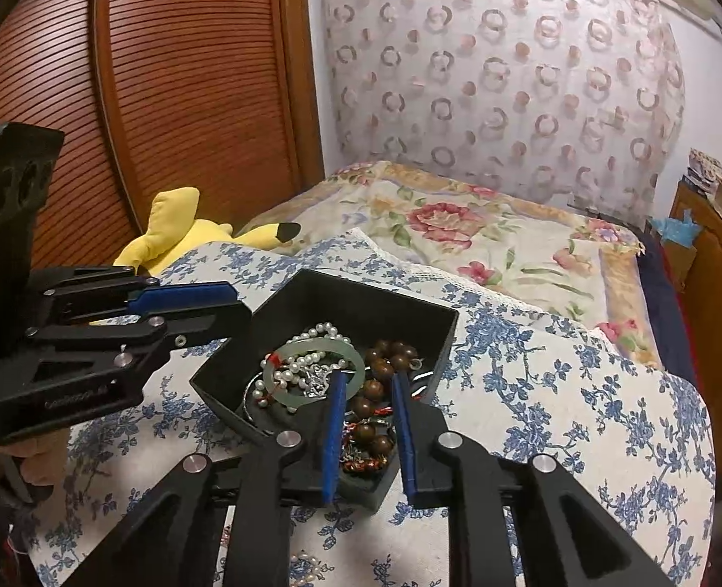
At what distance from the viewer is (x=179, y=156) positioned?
2.428 feet

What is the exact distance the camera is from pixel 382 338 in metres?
0.238

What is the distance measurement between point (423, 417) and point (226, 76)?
112.5 cm

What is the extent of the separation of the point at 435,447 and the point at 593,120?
1.998 m

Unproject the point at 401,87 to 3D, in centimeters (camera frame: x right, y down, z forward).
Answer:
(25.0, -132.0, 164.3)

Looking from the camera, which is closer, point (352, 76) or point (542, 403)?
point (542, 403)

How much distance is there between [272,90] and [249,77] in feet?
0.439

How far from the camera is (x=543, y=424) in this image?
17.9cm

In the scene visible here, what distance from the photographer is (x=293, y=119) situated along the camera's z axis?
3.655 ft

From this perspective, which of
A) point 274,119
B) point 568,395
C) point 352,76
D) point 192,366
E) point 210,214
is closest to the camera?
point 568,395

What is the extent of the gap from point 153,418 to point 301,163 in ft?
4.267

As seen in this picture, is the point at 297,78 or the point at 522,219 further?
the point at 297,78

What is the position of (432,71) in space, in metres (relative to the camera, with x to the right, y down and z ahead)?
(0.421, -1.362, 1.486)

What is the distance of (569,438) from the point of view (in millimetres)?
166

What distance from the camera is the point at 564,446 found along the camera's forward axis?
0.532 feet

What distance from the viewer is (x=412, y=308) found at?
0.689 ft

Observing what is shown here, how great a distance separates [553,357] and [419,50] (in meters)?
1.966

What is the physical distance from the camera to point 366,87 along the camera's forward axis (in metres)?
1.734

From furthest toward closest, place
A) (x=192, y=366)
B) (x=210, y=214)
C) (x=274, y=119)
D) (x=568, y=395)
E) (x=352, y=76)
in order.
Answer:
(x=352, y=76) → (x=274, y=119) → (x=210, y=214) → (x=192, y=366) → (x=568, y=395)

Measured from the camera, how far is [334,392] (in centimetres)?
10.5

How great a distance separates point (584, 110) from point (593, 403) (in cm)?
186.0

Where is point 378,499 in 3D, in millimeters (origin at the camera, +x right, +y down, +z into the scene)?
(9, 107, 135)

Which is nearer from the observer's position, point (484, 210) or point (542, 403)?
point (542, 403)
